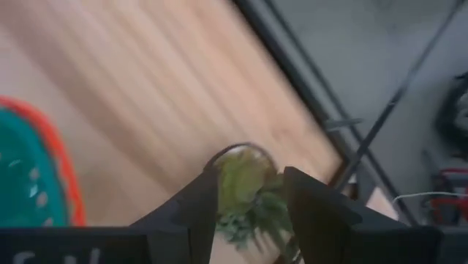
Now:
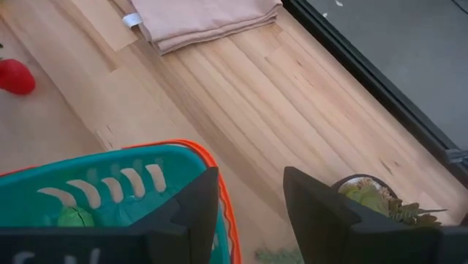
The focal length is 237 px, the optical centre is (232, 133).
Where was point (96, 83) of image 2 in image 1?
out of view
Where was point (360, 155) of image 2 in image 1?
[252, 122]
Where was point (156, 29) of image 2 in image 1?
out of view
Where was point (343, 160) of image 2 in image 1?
[235, 126]
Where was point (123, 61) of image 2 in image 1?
out of view
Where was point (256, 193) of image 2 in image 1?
[133, 161]
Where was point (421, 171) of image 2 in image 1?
[305, 139]
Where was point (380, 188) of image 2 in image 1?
[260, 156]
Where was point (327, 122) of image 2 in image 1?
[223, 85]
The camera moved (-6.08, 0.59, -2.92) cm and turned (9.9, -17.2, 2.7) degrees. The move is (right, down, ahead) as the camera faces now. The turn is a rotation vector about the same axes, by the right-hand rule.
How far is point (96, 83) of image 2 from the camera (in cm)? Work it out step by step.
Same point in image 1: out of view, so can't triangulate
Depth by eye ≈ 33.4 cm
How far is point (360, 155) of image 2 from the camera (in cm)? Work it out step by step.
Same point in image 1: (252, 122)
Lens distortion: small
With the camera's turn undone = (252, 122) rotated by (-9.9, 17.2, -2.7) degrees = (329, 161)
Parallax in x = 329 - 360 = -31 px
Pixels from centre = 329 - 232 = 97 px
Depth = (focal length × move right - pixels from centre × move ahead) / parallax = (237 × (-6.08) - 97 × (-2.92)) / (-31) = (-1440.96 - (-283.24)) / (-31) = -1157.72 / (-31) = 37.3 cm
